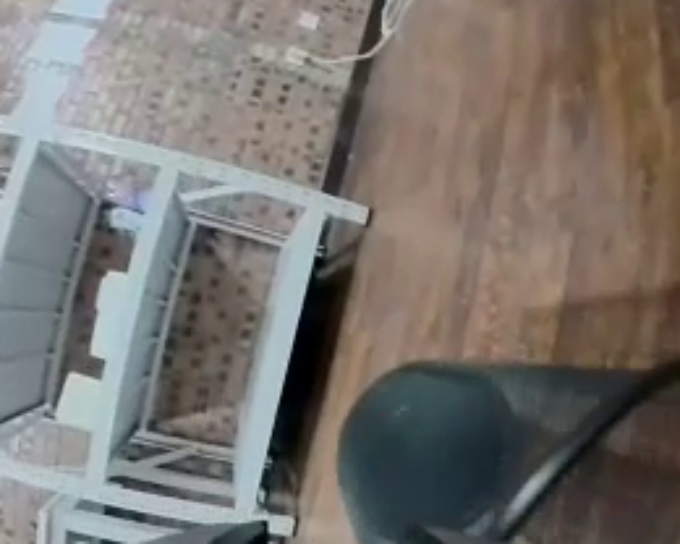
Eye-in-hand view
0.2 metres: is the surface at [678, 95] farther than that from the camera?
yes
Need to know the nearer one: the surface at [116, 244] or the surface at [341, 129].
the surface at [116, 244]
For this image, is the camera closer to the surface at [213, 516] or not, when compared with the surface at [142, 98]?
yes
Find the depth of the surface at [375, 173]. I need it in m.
1.20 metres
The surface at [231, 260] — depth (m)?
1.54 metres
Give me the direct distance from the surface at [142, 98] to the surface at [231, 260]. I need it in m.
0.79 metres
